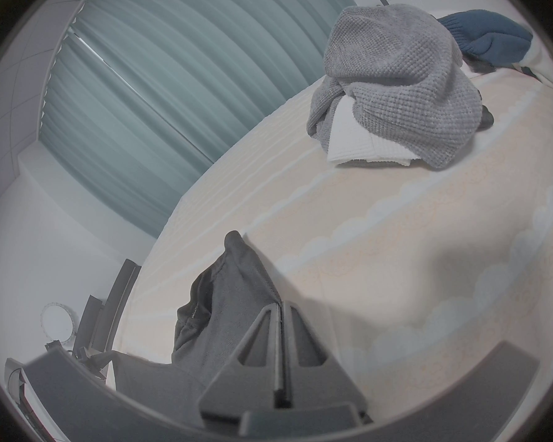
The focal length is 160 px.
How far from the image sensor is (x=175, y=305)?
0.728 feet

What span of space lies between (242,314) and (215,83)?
1.360 metres

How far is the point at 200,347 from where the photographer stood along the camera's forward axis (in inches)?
4.62

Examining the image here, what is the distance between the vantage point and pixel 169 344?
169mm

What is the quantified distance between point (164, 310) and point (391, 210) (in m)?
0.371

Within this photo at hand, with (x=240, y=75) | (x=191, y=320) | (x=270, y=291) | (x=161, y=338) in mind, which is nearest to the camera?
(x=270, y=291)

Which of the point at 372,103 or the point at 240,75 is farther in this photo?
the point at 240,75

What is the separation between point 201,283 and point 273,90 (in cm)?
126.9

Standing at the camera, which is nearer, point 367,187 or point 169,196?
point 367,187

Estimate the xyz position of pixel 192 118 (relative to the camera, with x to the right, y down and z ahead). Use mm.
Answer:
(-655, -797, 1041)

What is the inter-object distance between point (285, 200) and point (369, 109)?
0.125m

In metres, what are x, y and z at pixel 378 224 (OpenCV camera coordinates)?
(0.069, 0.002, 0.099)

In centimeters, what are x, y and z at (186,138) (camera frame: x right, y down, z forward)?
(-74.8, -68.5, 114.6)

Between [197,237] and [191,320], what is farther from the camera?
[197,237]

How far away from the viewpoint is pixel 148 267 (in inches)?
24.44

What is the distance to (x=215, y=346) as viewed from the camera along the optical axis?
11.1cm

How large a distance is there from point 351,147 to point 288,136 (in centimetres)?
24.8

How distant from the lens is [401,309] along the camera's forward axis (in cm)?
6.3

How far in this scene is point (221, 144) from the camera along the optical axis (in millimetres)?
1196

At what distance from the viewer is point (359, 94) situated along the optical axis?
0.304ft

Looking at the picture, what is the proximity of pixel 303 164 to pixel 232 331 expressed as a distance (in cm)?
20.8

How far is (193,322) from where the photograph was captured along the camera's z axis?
5.11 inches

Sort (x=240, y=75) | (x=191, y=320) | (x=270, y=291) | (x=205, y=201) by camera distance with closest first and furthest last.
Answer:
(x=270, y=291)
(x=191, y=320)
(x=205, y=201)
(x=240, y=75)
